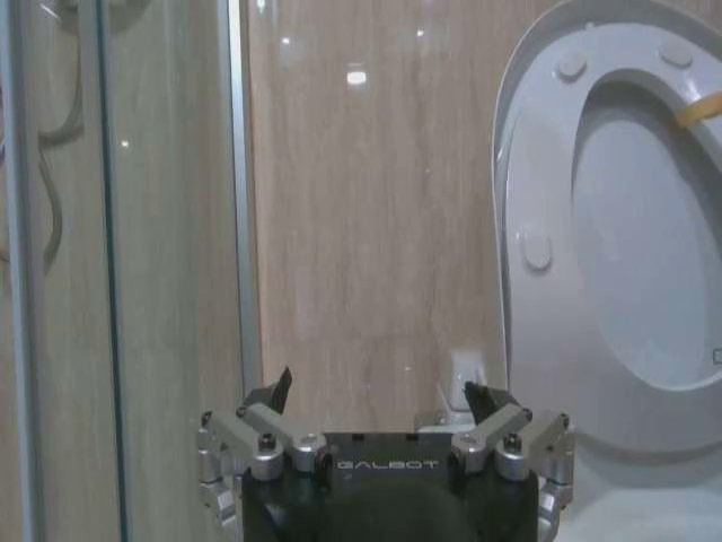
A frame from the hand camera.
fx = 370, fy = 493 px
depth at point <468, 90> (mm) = 736
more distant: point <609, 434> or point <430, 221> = point <430, 221>
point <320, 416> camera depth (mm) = 700
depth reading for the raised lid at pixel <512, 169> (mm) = 451
